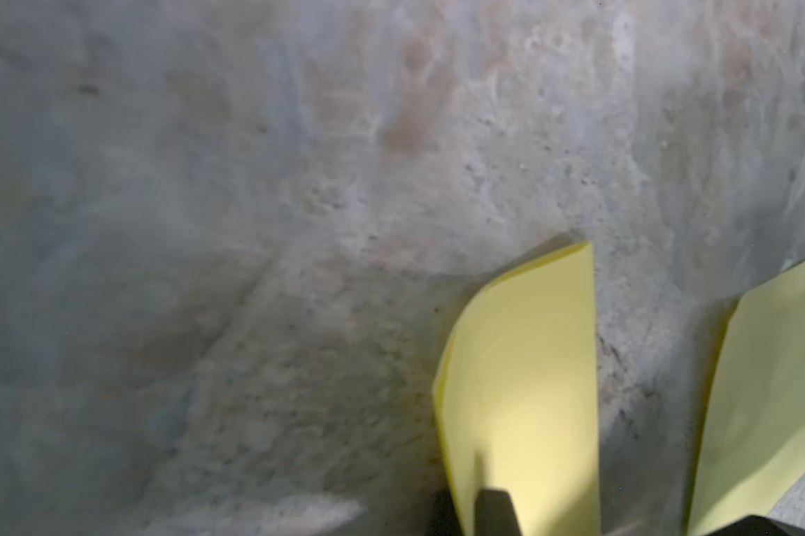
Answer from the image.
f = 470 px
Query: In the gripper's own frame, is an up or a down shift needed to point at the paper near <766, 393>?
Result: down
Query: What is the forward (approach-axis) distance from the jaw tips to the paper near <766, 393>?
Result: 3.2 inches
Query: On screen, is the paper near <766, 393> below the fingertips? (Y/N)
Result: N
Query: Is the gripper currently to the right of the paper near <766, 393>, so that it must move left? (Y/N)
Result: N
